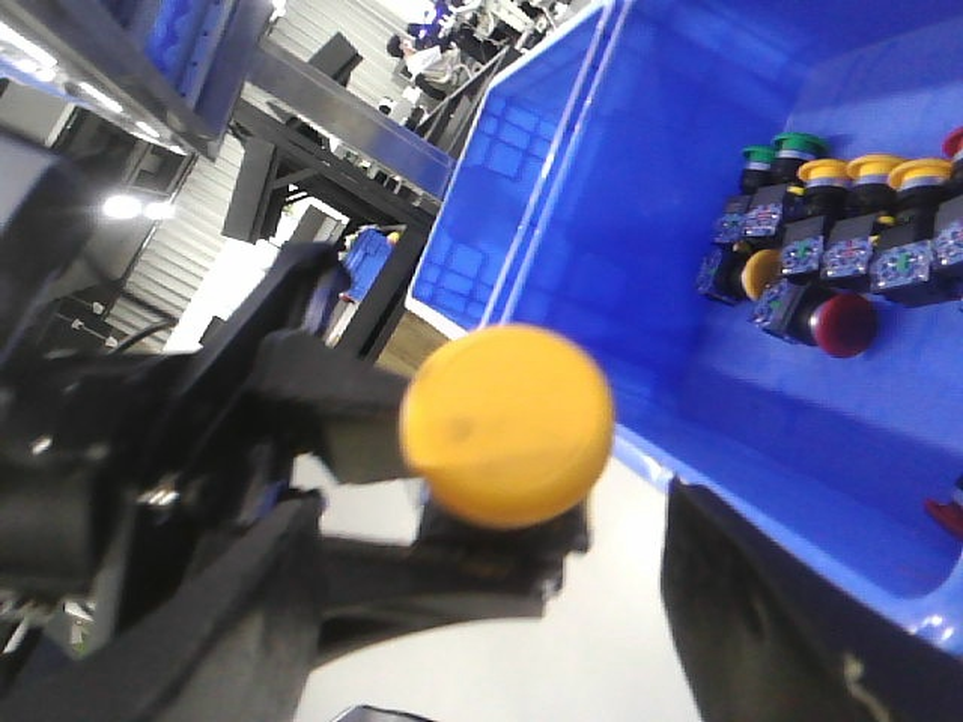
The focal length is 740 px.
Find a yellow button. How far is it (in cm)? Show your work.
Location: (506, 409)
Opposite edges: (406, 461), (610, 393)
Size in the image = √((610 − 406)² + (461 − 393)²) = 215 px
True size ≈ 3.8 cm
Distance from the camera = focal length × true size / size in the image = 740 × 3.8 / 215 = 13.1 cm
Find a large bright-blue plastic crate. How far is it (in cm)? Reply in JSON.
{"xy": [580, 241], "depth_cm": 56.5}
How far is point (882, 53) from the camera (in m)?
0.515
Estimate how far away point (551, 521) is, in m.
0.156
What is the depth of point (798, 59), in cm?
57.9
